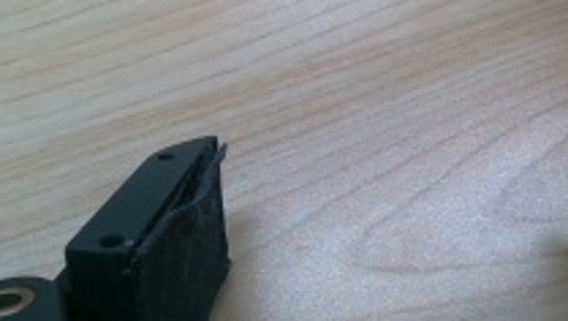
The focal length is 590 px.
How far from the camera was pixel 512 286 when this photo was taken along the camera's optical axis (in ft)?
0.328

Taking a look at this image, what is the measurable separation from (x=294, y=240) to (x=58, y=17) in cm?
7.7

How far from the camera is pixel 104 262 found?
2.58 inches

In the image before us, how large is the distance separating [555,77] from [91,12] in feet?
0.341

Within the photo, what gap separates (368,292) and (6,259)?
0.217ft

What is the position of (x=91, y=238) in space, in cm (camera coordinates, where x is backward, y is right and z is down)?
(-6.8, -2.1, 0.9)

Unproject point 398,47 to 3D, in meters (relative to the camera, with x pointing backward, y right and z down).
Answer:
(-0.127, 0.025, -0.025)

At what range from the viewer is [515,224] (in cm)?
10.5

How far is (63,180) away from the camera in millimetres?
120

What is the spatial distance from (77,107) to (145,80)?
0.048ft

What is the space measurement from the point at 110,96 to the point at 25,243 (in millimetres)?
34

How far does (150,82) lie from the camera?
129 mm

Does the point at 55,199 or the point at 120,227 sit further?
the point at 55,199

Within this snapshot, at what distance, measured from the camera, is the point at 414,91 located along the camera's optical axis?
0.398 ft

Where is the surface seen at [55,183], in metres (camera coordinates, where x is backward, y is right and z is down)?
(-0.120, -0.044, 0.005)

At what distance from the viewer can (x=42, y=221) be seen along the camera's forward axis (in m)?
0.116

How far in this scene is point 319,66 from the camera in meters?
0.127

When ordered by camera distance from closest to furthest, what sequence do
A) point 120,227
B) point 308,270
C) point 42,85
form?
1. point 120,227
2. point 308,270
3. point 42,85

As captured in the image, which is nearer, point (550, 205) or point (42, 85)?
point (550, 205)

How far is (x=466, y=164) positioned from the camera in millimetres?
112

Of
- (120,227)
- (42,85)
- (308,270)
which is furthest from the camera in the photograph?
(42,85)

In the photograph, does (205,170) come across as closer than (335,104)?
Yes

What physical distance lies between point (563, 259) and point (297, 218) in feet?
0.161
